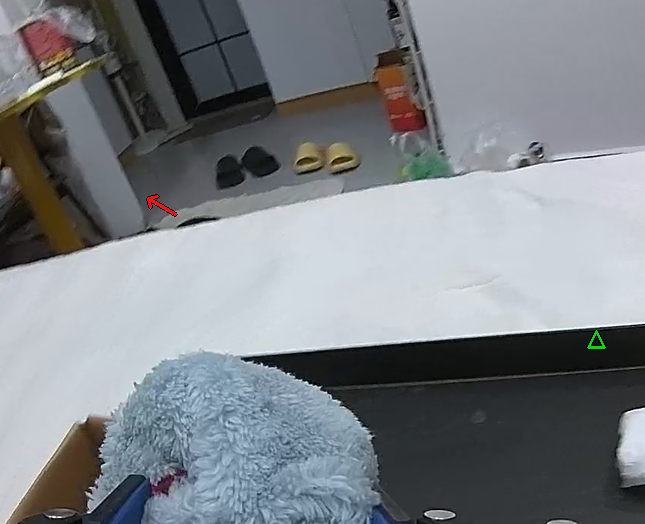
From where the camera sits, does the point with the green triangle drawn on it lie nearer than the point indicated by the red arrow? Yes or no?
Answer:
Yes.
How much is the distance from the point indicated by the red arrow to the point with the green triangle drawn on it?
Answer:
Approx. 219.1 cm.
